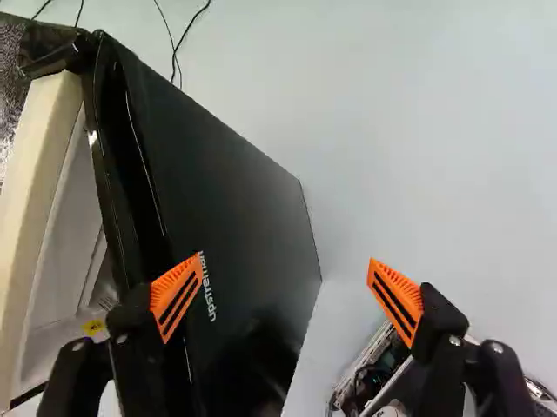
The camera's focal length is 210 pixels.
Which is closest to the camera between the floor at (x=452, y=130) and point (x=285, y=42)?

Depth-wise, of the floor at (x=452, y=130) and point (x=285, y=42), the nearer is the floor at (x=452, y=130).

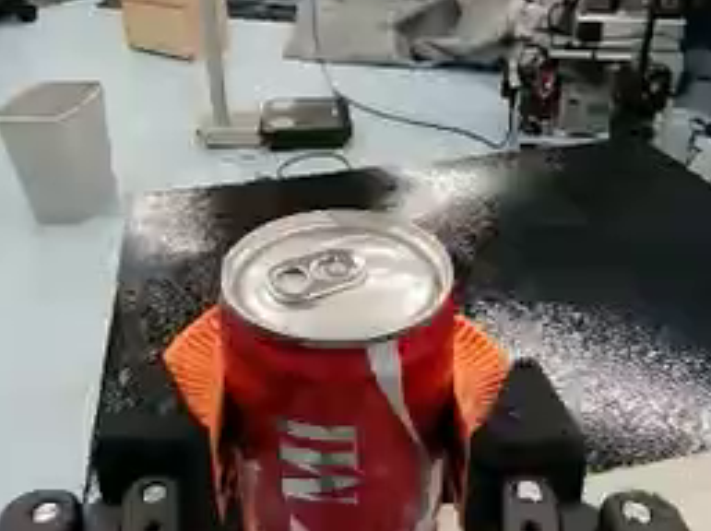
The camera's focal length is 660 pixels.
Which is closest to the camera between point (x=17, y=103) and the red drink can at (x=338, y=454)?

Depth-wise, of point (x=17, y=103) and the red drink can at (x=338, y=454), the nearer is the red drink can at (x=338, y=454).

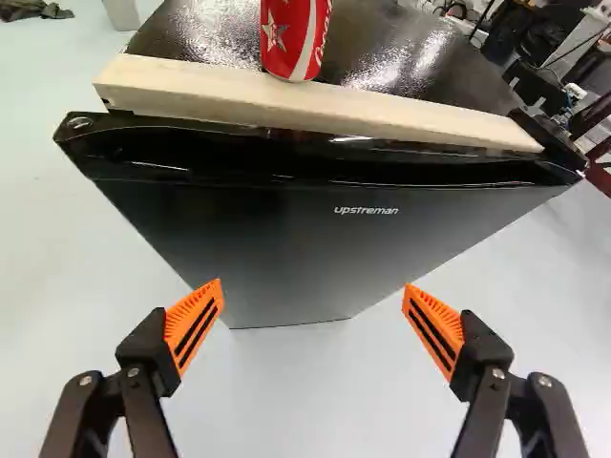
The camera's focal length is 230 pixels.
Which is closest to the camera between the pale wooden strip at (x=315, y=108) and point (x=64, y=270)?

Depth-wise, of the pale wooden strip at (x=315, y=108) and point (x=64, y=270), the nearer is the pale wooden strip at (x=315, y=108).

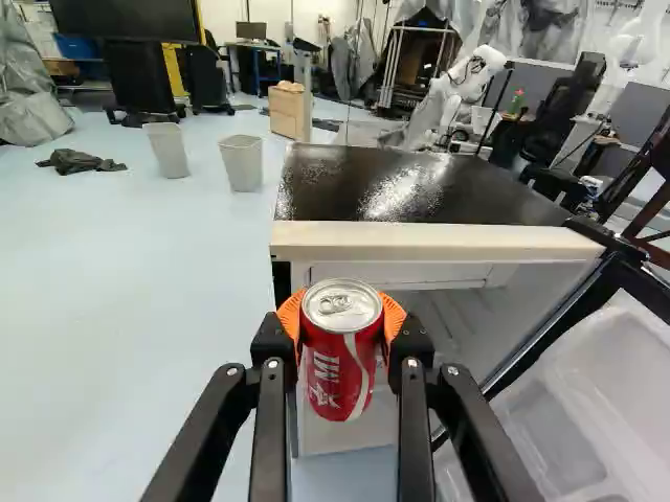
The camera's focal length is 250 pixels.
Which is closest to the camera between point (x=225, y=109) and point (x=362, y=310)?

Depth-wise, of point (x=225, y=109) and point (x=362, y=310), the nearer is point (x=362, y=310).

